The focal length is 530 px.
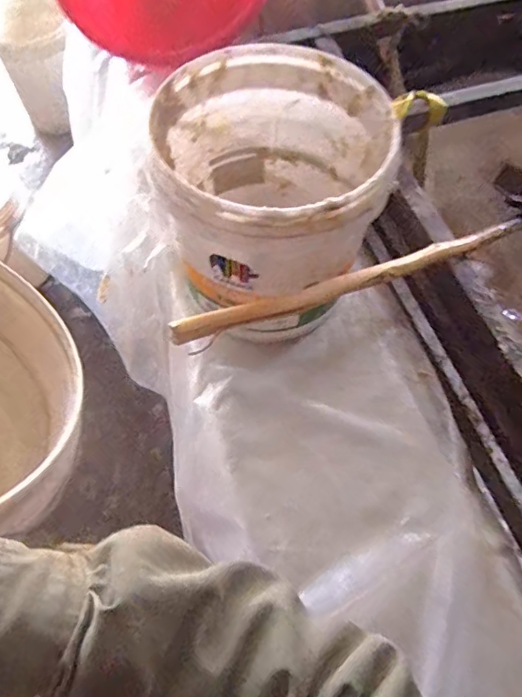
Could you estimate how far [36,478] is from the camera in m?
0.33

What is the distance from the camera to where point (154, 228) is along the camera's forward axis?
762mm

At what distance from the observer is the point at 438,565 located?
0.55m

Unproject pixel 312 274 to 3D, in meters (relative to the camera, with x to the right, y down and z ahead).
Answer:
(0.056, -0.081, 0.575)

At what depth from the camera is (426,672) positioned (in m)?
0.49

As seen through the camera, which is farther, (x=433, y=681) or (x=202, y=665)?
(x=433, y=681)

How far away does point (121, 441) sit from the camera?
140.2 cm

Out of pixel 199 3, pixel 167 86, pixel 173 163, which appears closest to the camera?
pixel 167 86

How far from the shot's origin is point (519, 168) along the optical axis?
3.472 feet

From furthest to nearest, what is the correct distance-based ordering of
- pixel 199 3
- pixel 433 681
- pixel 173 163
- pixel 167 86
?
1. pixel 199 3
2. pixel 173 163
3. pixel 167 86
4. pixel 433 681

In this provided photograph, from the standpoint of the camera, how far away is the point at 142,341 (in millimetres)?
881

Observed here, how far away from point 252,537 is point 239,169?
481 mm

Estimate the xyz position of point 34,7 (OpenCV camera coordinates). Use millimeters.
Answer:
(-772, -1163, 1797)

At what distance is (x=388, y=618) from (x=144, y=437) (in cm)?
97.8

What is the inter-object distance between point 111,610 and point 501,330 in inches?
24.05

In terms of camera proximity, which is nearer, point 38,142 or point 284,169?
point 284,169

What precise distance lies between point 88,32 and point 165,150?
2.205ft

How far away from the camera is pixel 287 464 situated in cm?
61.1

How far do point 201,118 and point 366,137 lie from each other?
199mm

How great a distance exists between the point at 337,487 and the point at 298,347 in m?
0.18

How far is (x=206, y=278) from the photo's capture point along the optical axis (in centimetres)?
59.9

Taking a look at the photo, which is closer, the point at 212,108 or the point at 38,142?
the point at 212,108

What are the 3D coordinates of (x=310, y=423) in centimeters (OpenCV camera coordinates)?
(5.9, 8.9, 62.9)
